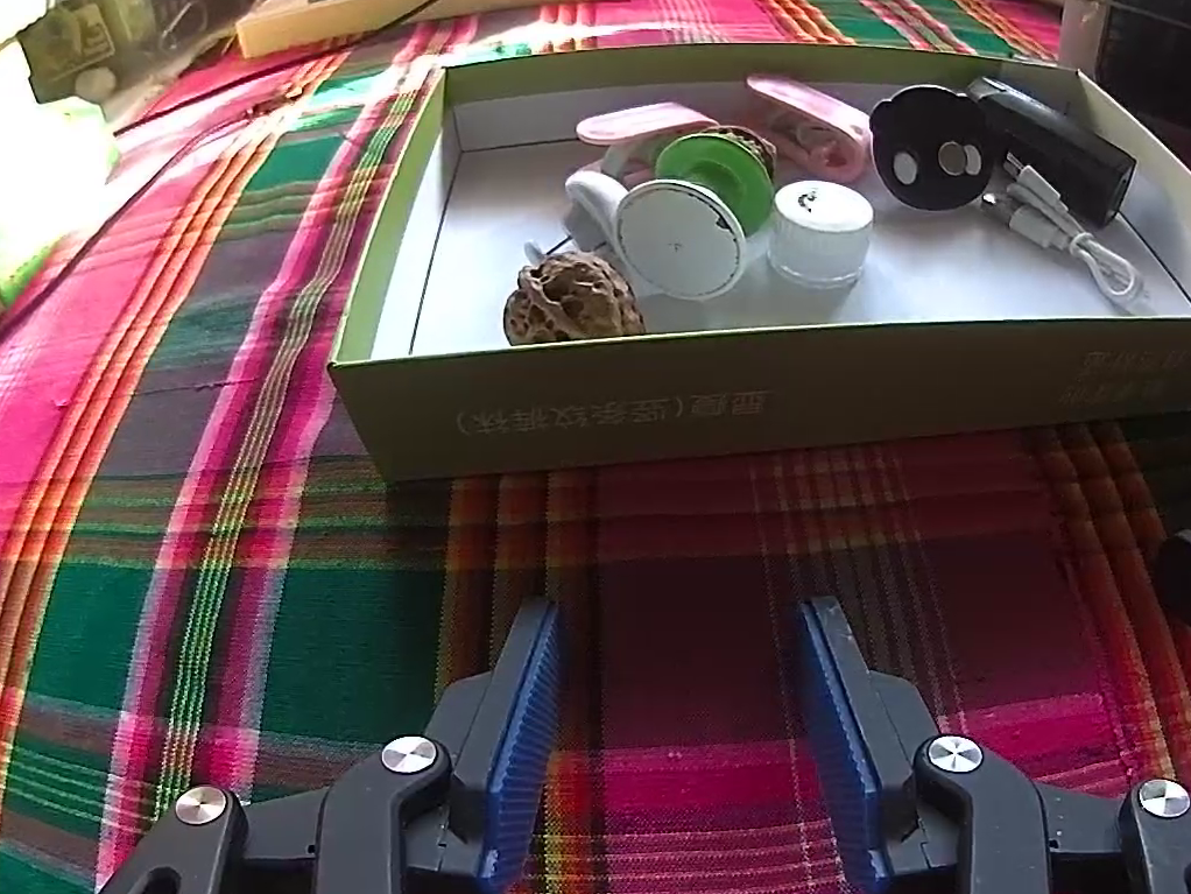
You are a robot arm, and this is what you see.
To get to the walnut in this view, which way must the white bottle cap at (824, 232) slide, left or right?
=> Left.
Toward the walnut: must the green cardboard box at (795, 401) shift left or right in the frame?
=> Left.
I need to know whether the white bottle cap at (824, 232) is narrow enough for fingers that open to 6 centimeters. Is it?
=> Yes.
Assuming the white bottle cap at (824, 232) stays put, should the green cardboard box at (795, 401) be carried down or up in the picture to reach it?
=> Up.
